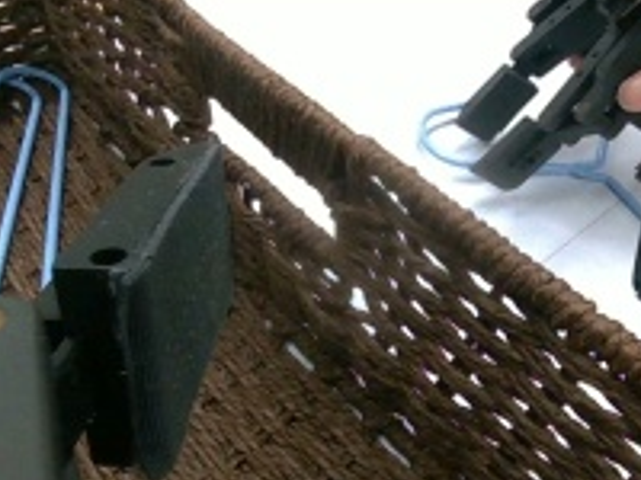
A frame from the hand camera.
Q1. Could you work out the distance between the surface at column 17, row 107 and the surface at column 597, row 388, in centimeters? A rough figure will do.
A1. Around 32 centimeters.

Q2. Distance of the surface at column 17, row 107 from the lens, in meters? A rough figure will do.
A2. The surface at column 17, row 107 sits about 0.37 meters away.

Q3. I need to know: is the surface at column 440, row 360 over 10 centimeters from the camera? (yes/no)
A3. Yes

